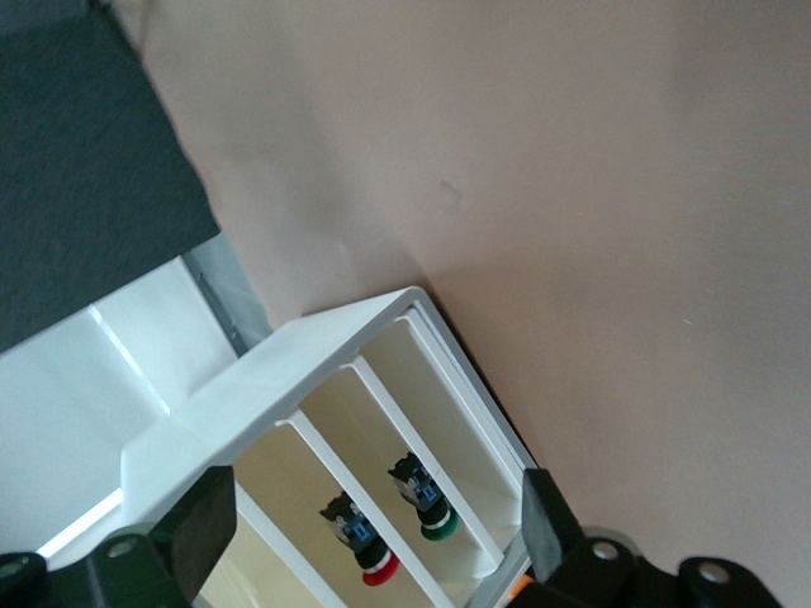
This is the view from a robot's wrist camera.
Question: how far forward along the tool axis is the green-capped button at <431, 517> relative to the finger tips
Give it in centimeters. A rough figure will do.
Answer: 27 centimeters from the fingertips.

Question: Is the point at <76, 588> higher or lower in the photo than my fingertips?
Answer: The point at <76, 588> is lower in the photo.

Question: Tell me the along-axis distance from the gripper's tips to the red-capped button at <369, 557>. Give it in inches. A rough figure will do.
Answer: About 10 inches.

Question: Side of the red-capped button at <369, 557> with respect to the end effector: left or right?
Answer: Hmm, left.

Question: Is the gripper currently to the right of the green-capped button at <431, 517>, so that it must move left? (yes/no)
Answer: No.

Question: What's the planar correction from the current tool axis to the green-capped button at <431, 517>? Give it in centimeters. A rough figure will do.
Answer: The gripper should go 3 centimeters to the right and 15 centimeters down.

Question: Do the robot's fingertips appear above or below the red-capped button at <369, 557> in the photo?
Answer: In the photo, the robot's fingertips are above the red-capped button at <369, 557>.

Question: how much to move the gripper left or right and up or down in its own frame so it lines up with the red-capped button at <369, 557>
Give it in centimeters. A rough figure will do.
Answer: The sideways and vertical offset from the gripper's axis to the red-capped button at <369, 557> is 3 centimeters to the left and 18 centimeters down.

